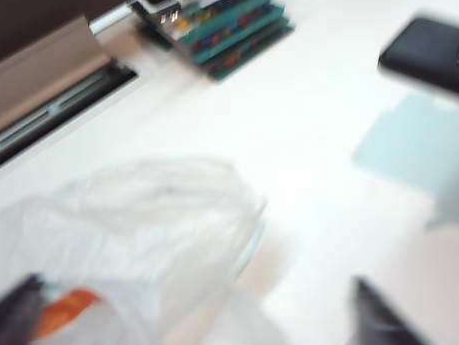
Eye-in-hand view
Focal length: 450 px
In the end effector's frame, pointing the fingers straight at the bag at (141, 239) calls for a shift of 7.0cm to the left and 18.6cm down.
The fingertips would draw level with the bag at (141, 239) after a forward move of 20.0cm.
